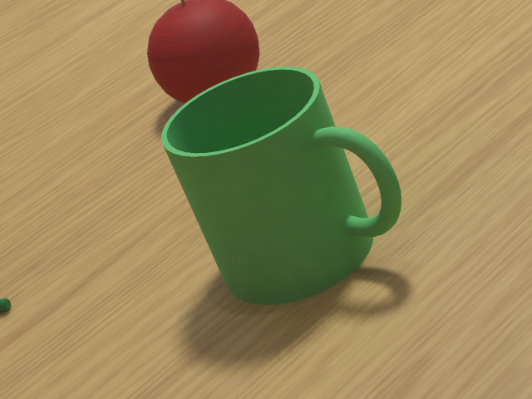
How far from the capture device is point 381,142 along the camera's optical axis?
0.701 m

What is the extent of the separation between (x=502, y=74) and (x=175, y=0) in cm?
42.4

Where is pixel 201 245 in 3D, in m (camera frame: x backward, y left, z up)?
(-0.671, 0.038, -0.027)

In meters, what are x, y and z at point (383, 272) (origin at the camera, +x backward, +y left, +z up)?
(-0.586, -0.060, -0.037)

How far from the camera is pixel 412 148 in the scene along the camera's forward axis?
2.236 feet

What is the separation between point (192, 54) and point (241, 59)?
3.5 centimetres

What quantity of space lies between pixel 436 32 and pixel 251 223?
29.8cm

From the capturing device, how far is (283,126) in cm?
54.9

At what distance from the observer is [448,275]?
1.853ft

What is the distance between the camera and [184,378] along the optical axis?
568mm

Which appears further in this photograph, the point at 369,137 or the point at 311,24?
the point at 311,24

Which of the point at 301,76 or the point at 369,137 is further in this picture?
the point at 369,137

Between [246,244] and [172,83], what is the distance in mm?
253

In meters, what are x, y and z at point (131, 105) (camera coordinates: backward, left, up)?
(-0.885, 0.103, 0.072)

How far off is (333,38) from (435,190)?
0.842 feet

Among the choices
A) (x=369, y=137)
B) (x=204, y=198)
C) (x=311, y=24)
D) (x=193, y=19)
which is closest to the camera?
(x=204, y=198)

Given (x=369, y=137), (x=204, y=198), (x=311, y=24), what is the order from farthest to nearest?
1. (x=311, y=24)
2. (x=369, y=137)
3. (x=204, y=198)

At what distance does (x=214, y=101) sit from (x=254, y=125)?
0.027 metres

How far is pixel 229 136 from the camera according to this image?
2.070ft

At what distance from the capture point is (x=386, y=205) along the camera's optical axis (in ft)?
1.837

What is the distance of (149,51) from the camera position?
31.96 inches

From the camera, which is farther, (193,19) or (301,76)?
(193,19)

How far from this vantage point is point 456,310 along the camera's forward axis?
540 mm
